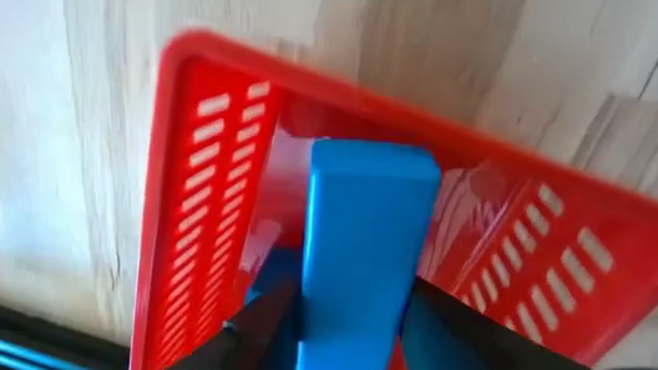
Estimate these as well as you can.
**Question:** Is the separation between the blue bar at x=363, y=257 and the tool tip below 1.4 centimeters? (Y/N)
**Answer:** N.

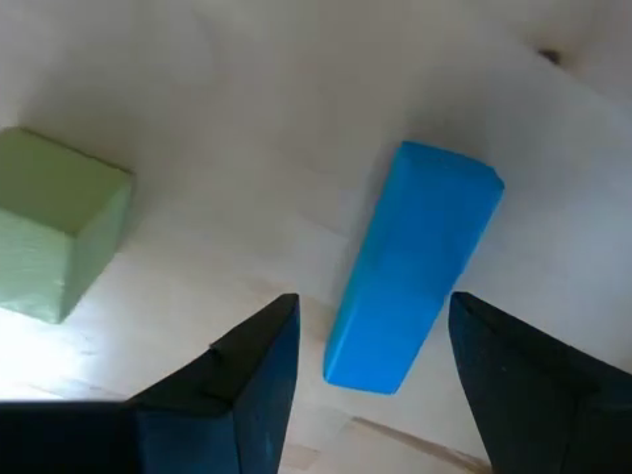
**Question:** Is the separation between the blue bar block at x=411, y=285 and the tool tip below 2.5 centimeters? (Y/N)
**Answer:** Y.

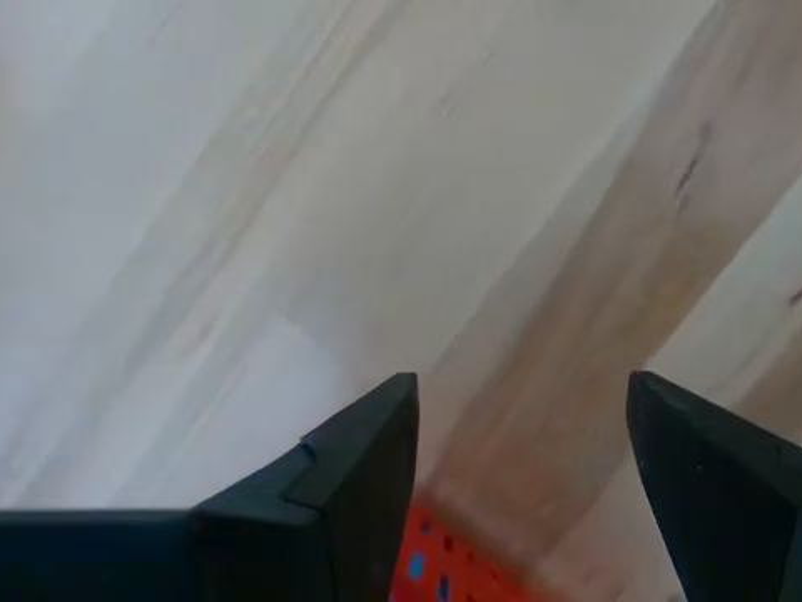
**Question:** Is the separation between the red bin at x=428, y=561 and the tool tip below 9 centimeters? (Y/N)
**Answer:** Y.

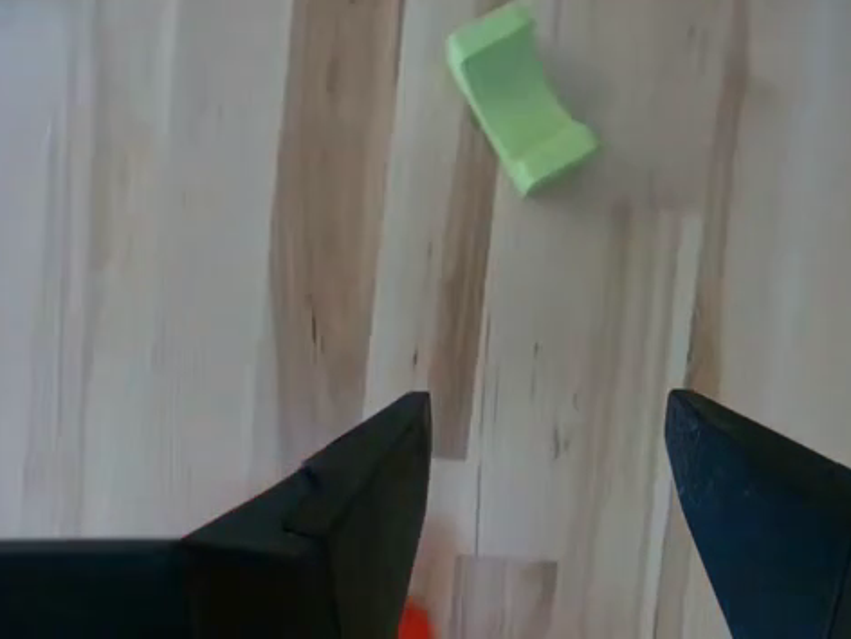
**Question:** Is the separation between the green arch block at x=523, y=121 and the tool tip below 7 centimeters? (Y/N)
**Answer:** N.

